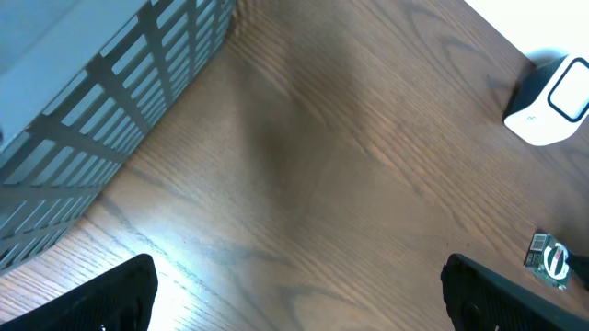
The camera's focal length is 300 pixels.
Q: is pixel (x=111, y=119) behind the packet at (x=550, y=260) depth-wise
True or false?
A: false
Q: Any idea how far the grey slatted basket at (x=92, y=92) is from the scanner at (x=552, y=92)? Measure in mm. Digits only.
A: 578
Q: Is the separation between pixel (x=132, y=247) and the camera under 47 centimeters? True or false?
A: true
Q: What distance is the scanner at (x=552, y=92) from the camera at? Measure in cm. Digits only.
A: 44.6
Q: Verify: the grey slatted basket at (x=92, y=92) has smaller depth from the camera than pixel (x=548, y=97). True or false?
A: true
